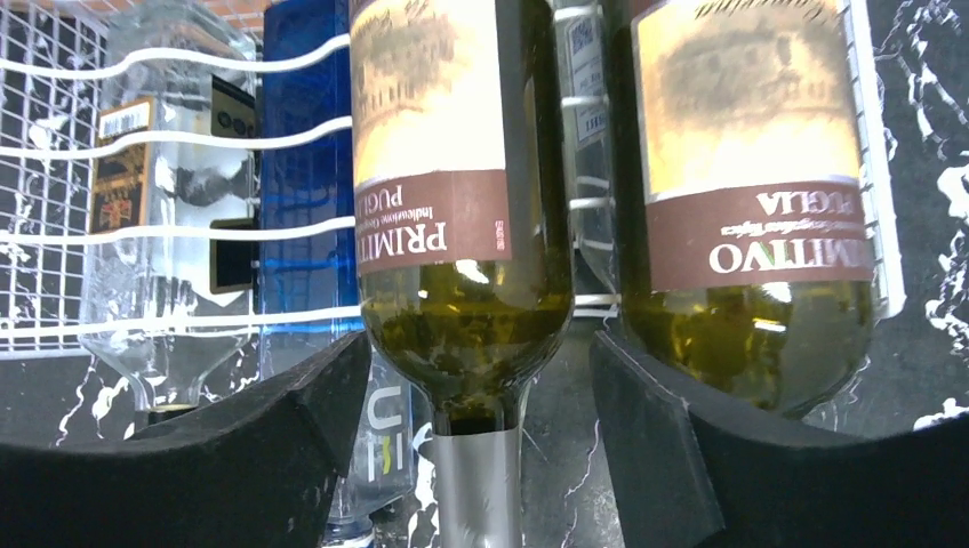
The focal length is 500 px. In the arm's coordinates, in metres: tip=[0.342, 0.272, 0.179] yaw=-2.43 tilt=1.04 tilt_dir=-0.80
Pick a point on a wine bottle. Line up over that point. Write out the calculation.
Wine bottle: at (749, 263)
Spot straight below the gripper: (479, 342)
Error right in the image ≈ 0.073 m
Error up in the image ≈ 0.019 m
Image right, in the arm's axes = (cos(yaw), sin(yaw)) = (cos(-2.43), sin(-2.43)) = (-0.757, -0.653)
Image up, in the arm's axes = (-sin(yaw), cos(yaw)) = (0.653, -0.757)
Move = error right × image right + error up × image up = 0.073 × (-0.757, -0.653) + 0.019 × (0.653, -0.757) = (-0.043, -0.062) m
Target = tip + move = (0.342, 0.272) + (-0.043, -0.062) = (0.299, 0.210) m
Length of the move = √((-0.043)² + (-0.062)²) = 0.075 m
Already lined up (within 0.02 m)? 0.075 ≥ 0.02, so no
